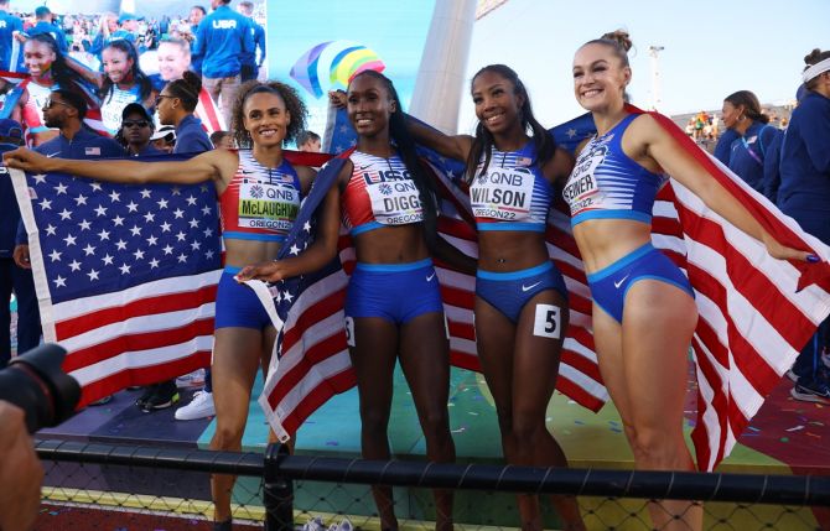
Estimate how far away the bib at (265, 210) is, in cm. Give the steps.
Endpoints: (238, 207), (299, 207)
Physical size: about 30.2 cm
Size in pixels = 299 - 238 = 61 px
Focal length: about 700 px
Depth = focal length * physical size / size in pixels = 700 * 30.2 / 61 = 346.6 cm
